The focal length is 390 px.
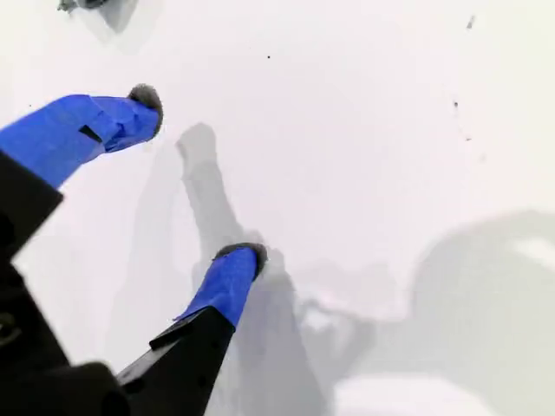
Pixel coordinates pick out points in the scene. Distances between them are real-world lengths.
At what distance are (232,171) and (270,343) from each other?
0.072 m

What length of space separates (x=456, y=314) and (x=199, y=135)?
0.380 feet

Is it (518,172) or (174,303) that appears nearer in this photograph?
(518,172)

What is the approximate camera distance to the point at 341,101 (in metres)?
0.132

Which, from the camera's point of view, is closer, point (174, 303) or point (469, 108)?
point (469, 108)

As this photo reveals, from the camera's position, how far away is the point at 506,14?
0.351ft

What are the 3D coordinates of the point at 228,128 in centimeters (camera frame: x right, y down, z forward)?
(-2.1, -3.1, 15.5)

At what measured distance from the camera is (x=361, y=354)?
0.142 metres

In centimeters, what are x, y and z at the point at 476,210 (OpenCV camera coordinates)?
(5.8, 0.1, 11.7)

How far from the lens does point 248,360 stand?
16.6 cm

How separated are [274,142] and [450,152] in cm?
6.1

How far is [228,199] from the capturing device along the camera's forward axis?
0.522 ft

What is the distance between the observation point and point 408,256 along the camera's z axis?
0.422ft

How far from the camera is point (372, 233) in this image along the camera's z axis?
13.3 centimetres

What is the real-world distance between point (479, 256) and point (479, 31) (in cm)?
6.5

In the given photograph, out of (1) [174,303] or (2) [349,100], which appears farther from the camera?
(1) [174,303]

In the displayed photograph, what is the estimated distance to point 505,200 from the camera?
0.113 meters

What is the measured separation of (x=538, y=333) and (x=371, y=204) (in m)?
0.061

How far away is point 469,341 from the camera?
0.405ft

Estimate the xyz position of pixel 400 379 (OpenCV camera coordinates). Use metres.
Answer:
(0.041, 0.059, 0.136)
